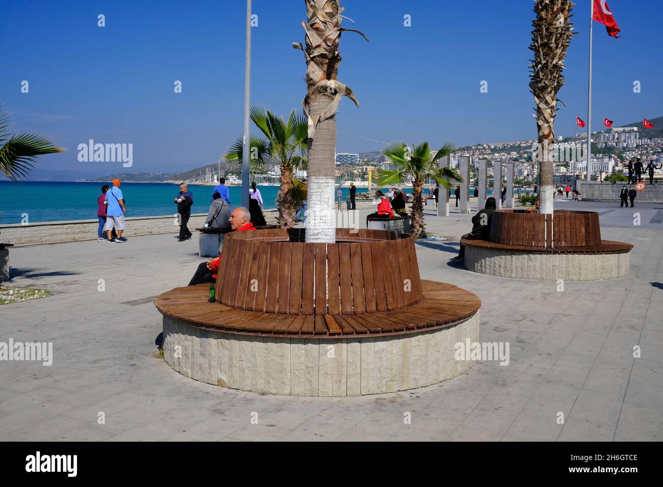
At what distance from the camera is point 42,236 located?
17.2 meters

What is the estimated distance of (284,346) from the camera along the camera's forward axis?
16.5ft

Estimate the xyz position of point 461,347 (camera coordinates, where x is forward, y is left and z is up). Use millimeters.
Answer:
(5832, -1289, -1035)

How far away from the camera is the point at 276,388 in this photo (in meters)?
5.13

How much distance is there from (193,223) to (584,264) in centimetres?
1561

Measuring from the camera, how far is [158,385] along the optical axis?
537 cm

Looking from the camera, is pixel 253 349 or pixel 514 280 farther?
pixel 514 280

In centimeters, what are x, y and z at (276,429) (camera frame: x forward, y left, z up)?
(436, 41, -138)

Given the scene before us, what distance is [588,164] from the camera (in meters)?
49.6

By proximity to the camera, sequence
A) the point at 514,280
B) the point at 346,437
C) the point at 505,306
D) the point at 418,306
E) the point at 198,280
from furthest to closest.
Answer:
the point at 514,280 → the point at 505,306 → the point at 198,280 → the point at 418,306 → the point at 346,437

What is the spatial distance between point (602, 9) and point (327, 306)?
86.7 ft

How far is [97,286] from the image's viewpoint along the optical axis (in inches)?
411

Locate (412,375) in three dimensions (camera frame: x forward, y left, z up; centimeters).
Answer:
(533, -74, -120)

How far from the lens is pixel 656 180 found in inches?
2196

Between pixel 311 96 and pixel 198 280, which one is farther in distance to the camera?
pixel 198 280

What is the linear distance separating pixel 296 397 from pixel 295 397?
0.04 ft

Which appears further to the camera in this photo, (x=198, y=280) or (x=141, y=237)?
(x=141, y=237)

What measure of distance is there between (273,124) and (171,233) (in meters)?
7.86

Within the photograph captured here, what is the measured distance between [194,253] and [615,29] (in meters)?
22.9

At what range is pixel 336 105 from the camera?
5949mm

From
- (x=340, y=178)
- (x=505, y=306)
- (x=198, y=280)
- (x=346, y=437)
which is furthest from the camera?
(x=340, y=178)

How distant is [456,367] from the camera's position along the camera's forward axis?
573cm

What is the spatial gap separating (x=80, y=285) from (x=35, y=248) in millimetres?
6717
